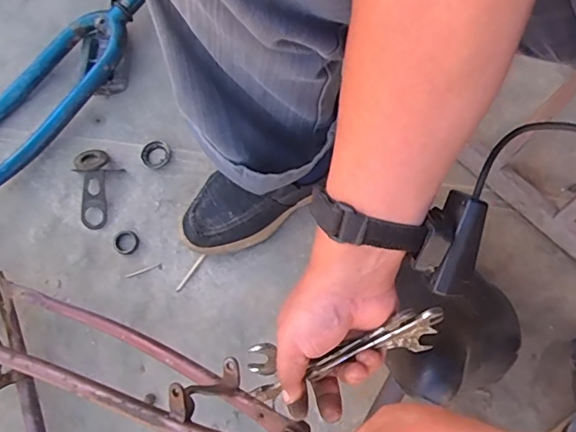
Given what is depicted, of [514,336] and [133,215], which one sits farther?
[133,215]

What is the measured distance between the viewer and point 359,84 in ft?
0.96

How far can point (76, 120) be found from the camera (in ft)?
2.42

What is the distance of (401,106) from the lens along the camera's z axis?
0.29 meters

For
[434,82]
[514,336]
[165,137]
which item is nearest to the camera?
[434,82]

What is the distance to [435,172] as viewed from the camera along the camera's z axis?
1.056 ft

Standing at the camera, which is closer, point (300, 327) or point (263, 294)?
point (300, 327)

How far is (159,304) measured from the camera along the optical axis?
0.66 m

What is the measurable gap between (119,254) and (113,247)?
0.01 m

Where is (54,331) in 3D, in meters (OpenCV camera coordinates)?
(-0.298, 0.148, 0.654)

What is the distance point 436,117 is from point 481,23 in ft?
0.18

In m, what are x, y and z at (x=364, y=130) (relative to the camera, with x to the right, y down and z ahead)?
(0.046, -0.051, 0.303)

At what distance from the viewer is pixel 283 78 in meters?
0.40

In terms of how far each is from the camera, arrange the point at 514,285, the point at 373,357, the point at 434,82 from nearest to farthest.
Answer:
the point at 434,82 < the point at 373,357 < the point at 514,285

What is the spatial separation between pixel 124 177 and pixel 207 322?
0.23 m

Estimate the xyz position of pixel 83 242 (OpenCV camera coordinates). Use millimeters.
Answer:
(-274, 36, 686)

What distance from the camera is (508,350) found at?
54.4 cm

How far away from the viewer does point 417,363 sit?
1.425ft

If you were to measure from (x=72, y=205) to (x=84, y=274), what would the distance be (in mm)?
97

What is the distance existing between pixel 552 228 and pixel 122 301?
558mm

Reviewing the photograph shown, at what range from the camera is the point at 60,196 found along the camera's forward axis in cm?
70.3

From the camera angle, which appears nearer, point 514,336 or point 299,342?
point 299,342

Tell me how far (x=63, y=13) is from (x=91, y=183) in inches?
11.79
